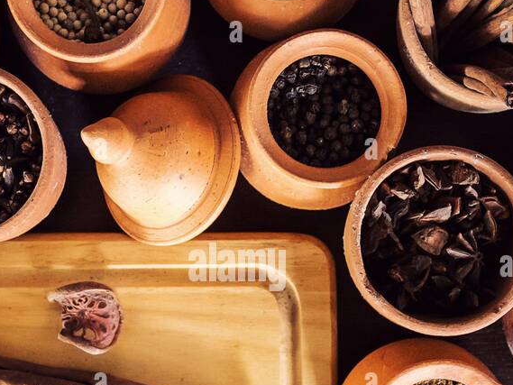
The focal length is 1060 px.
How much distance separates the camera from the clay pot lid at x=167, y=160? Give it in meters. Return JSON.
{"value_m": 0.395}

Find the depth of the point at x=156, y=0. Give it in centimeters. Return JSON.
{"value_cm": 39.6}

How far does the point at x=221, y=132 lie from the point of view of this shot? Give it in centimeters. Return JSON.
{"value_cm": 41.5}

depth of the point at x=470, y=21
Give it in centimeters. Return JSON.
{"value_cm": 40.1}

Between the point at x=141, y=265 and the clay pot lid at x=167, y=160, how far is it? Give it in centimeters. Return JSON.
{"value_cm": 6.2}

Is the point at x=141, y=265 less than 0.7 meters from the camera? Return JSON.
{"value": true}

